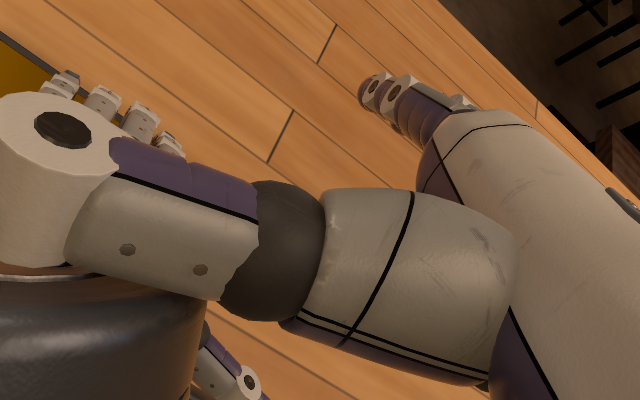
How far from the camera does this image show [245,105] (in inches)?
22.09

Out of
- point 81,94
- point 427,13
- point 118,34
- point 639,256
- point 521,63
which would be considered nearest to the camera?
point 639,256

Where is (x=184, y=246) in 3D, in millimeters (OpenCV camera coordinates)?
(-18, 6, 75)

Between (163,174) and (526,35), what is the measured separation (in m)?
3.034

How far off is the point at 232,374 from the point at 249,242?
181mm

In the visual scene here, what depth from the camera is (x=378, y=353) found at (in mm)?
88

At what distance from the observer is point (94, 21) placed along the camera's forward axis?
49.3 centimetres

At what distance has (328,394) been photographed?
1.650ft

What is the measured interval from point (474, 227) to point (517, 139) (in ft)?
0.126

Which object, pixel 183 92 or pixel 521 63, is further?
pixel 521 63

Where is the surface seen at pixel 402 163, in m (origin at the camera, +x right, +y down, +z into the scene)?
(0.100, -0.044, 0.673)

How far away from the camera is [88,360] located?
71mm

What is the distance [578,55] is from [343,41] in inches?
112.43

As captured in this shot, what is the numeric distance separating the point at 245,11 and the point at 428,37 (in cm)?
30.9

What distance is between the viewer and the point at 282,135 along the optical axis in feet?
1.890

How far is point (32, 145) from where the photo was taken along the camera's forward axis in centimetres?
6.6

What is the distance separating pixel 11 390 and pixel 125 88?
45.9cm

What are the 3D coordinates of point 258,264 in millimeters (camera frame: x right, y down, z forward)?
(-9, 9, 79)

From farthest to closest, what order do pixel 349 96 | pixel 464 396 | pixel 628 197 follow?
pixel 628 197 > pixel 349 96 > pixel 464 396

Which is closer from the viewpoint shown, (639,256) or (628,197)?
(639,256)

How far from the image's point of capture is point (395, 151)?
673mm

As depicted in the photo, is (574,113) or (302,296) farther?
(574,113)

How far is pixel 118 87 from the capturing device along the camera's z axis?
48.5cm
